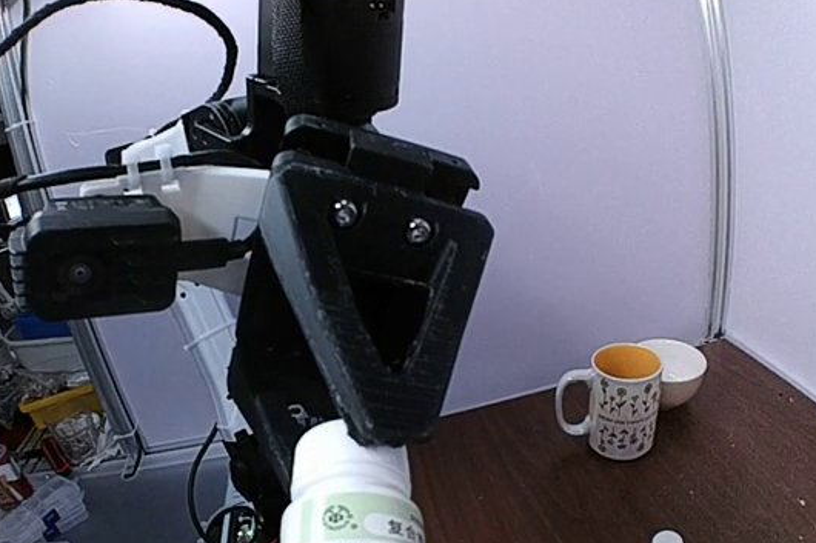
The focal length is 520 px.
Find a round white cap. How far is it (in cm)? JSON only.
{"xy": [328, 453], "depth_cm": 10.4}
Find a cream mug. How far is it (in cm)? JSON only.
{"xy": [639, 379], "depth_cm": 50.6}
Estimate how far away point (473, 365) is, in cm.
77.2
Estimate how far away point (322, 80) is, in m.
0.190
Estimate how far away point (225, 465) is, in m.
0.719
